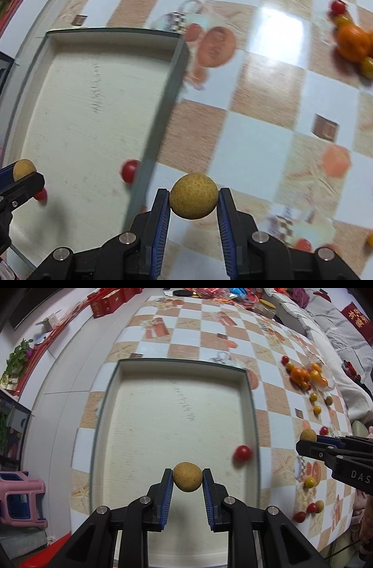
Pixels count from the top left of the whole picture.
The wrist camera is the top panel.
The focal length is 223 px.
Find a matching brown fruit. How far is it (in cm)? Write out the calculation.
Pixel: (194, 197)
Edge pixels: (169, 196), (218, 196)
Apparent size = 218 - 169 = 49 px
Actual size ≈ 2.4 cm
Depth = focal length * actual size / apparent size = 223 * 2.4 / 49 = 10.9 cm
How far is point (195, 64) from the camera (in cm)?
21.3
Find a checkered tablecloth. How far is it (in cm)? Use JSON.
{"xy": [270, 124], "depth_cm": 18.8}
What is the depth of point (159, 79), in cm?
21.5
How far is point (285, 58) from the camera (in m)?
0.195
